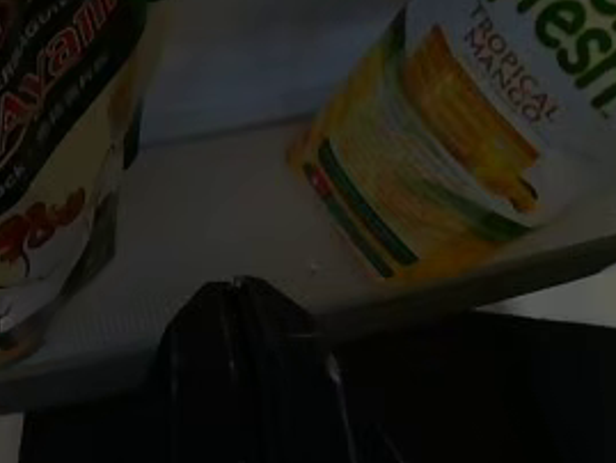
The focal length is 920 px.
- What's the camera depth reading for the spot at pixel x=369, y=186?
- 28.4cm
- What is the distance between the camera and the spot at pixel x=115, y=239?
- 29.3cm
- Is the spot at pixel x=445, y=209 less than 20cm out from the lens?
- no
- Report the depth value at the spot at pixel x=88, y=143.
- 22.3cm
